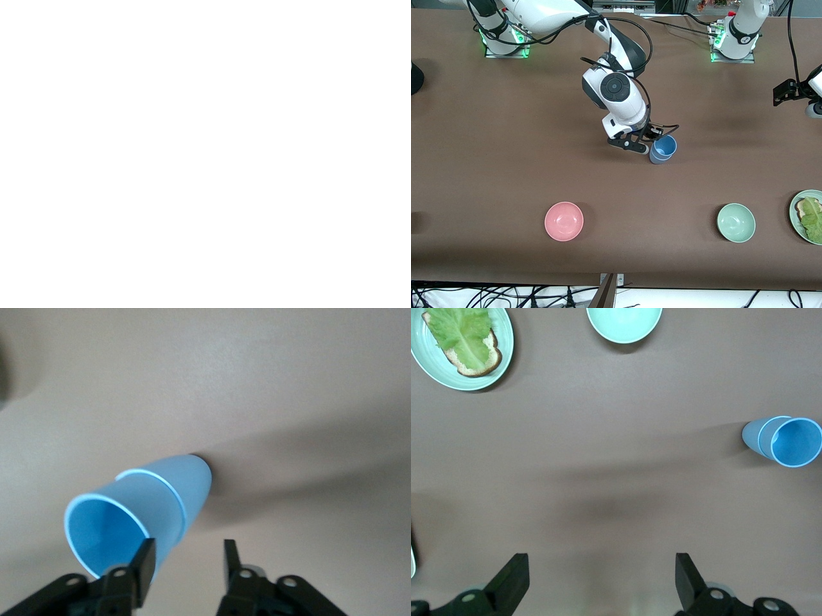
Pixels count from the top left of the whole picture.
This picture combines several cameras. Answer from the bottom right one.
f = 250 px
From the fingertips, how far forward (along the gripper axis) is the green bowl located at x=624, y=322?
33.0 centimeters.
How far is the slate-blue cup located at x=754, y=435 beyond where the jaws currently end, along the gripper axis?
31.4 centimeters.
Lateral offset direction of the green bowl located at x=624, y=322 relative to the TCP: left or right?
Right.
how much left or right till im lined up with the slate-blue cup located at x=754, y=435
Right: 26.8 centimeters.
